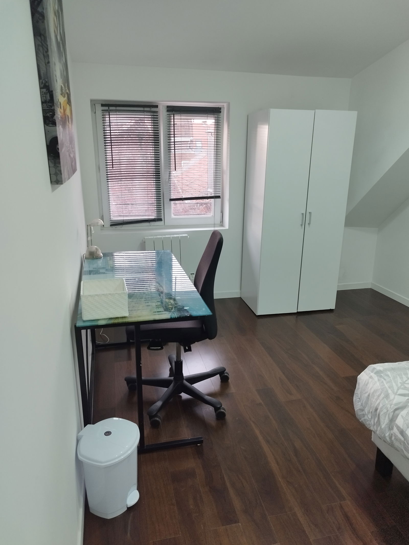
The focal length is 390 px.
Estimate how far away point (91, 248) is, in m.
2.658
